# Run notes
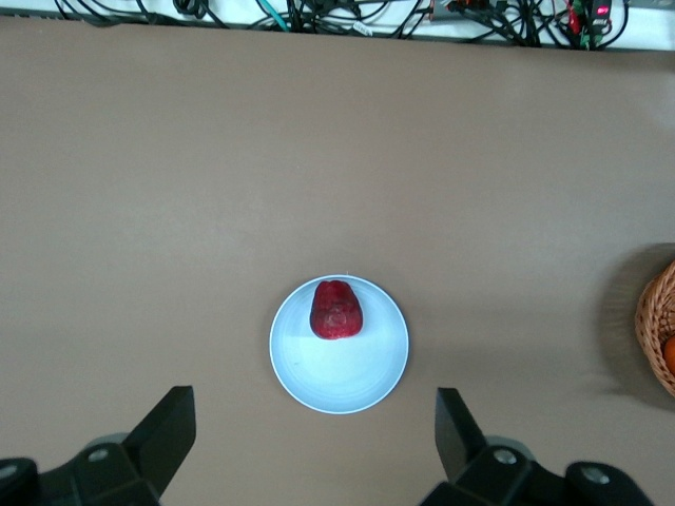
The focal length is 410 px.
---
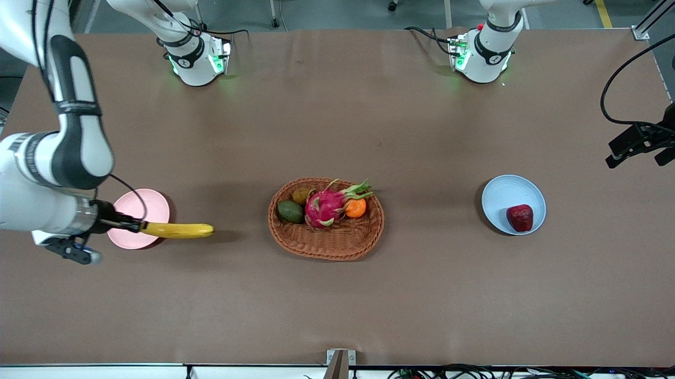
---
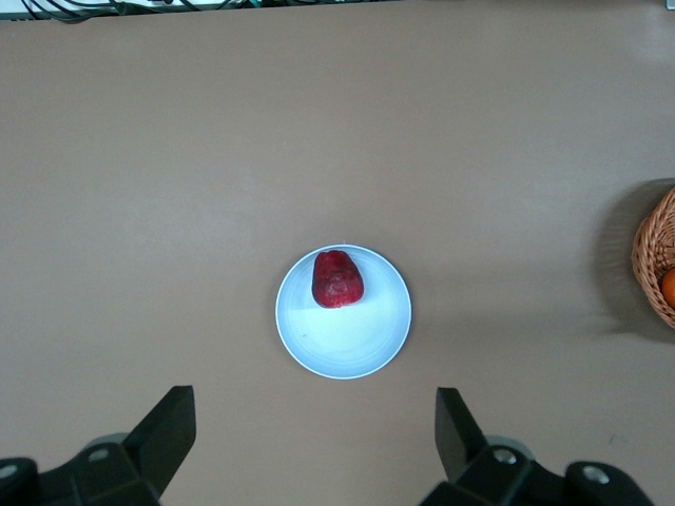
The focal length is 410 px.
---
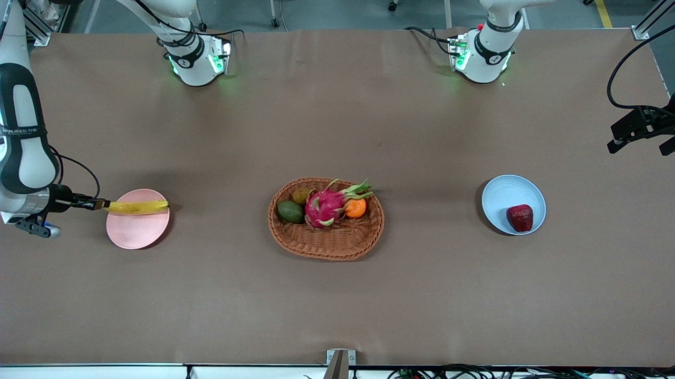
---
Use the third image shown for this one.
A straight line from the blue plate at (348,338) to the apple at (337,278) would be 13.1 cm long.
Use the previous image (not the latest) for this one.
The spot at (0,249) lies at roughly 62.3 cm from the camera.
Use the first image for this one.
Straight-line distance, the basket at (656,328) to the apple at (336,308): 44.6 cm.
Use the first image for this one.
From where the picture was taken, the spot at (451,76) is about 61.2 cm away.
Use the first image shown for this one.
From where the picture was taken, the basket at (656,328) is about 56.0 cm away.
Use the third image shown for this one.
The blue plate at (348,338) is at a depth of 61.8 cm.
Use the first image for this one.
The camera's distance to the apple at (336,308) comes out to 51.4 cm.
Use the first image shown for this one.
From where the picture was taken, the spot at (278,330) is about 58.9 cm away.
